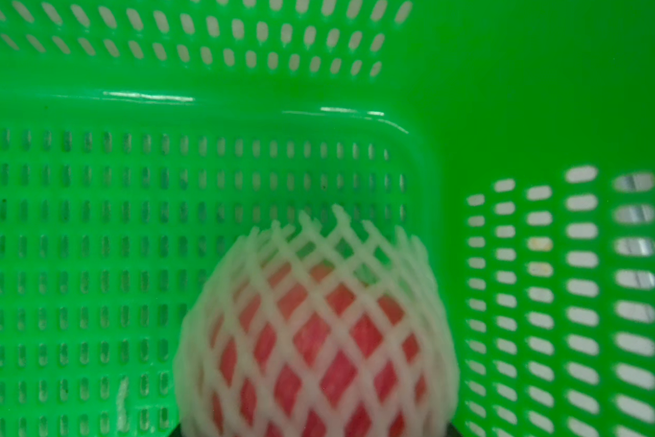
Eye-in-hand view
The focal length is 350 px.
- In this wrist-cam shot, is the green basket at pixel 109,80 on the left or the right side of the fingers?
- left
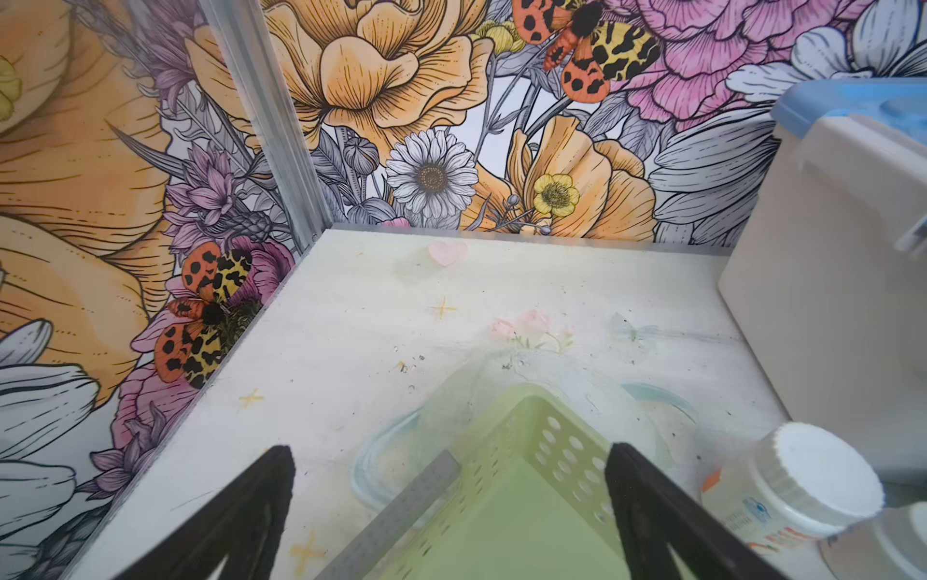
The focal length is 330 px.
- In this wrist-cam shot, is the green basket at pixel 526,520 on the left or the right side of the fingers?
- right
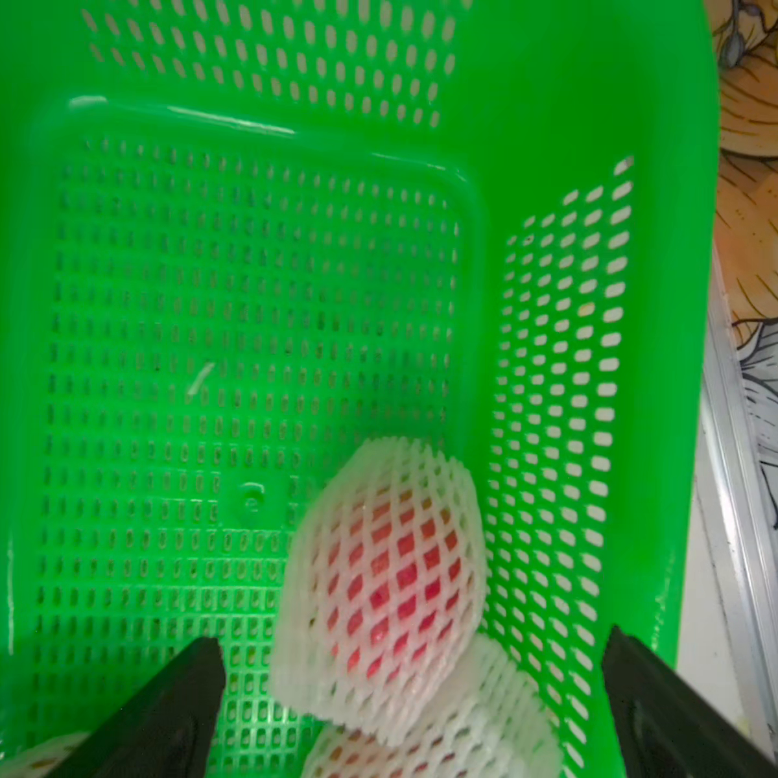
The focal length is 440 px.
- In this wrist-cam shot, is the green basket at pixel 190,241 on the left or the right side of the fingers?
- left
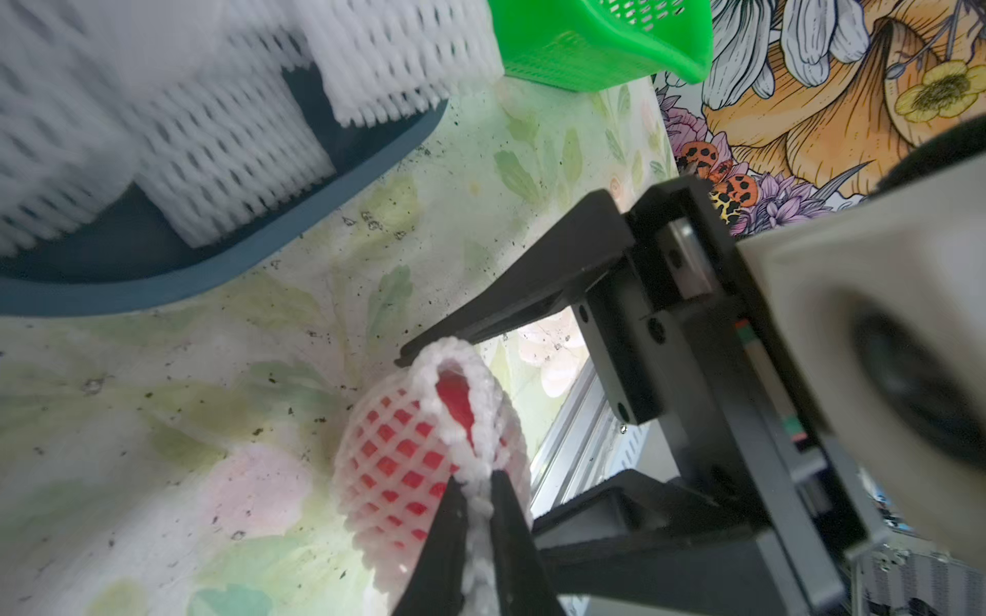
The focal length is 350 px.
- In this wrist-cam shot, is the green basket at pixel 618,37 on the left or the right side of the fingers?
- right
